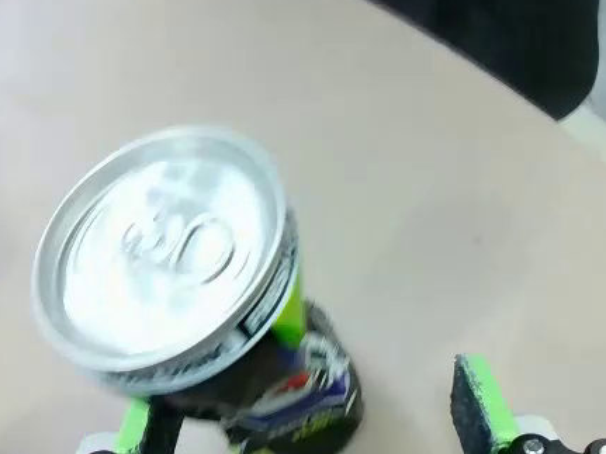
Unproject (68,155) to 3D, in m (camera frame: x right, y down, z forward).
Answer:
(-0.148, -0.046, 0.297)

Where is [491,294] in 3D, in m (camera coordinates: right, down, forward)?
(0.084, 0.030, 0.216)

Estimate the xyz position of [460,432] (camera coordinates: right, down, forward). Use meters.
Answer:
(0.042, 0.055, 0.125)

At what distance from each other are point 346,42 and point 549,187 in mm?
161

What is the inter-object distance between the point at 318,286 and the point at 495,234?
8.9 cm

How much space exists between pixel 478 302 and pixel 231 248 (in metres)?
0.16

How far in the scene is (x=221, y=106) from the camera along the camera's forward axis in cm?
30.1

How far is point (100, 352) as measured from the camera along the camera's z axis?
0.288 feet

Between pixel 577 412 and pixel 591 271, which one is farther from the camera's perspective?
pixel 591 271

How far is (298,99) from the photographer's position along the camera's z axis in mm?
296

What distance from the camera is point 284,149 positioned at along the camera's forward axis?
27.6 centimetres

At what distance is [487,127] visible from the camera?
0.27 metres

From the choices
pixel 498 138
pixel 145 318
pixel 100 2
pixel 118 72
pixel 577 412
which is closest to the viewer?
pixel 145 318

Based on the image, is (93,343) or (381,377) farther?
(381,377)

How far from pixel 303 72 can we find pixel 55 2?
0.29 metres

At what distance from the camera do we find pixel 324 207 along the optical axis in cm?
25.2

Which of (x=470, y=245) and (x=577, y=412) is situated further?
(x=470, y=245)

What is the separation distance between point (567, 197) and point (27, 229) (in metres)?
0.30

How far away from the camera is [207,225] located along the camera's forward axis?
96mm

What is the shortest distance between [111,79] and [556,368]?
32.4cm

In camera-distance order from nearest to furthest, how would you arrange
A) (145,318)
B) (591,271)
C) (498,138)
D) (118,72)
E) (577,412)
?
(145,318)
(577,412)
(591,271)
(498,138)
(118,72)

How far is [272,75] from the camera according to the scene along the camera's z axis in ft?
1.02

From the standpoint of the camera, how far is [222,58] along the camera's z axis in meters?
0.33
